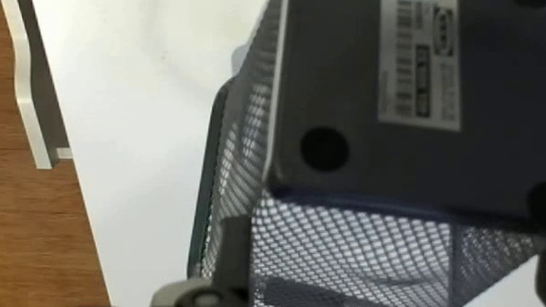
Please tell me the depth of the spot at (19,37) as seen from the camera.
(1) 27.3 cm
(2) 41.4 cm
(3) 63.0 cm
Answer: (3)
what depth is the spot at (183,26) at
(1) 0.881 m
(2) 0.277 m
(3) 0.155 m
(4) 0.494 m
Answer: (2)
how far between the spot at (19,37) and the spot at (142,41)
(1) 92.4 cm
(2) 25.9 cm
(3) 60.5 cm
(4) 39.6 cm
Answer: (4)
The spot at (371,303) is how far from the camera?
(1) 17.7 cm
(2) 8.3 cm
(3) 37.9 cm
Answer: (1)
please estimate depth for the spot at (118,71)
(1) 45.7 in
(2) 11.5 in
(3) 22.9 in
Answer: (2)
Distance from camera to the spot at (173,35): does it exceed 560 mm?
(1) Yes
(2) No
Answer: (2)
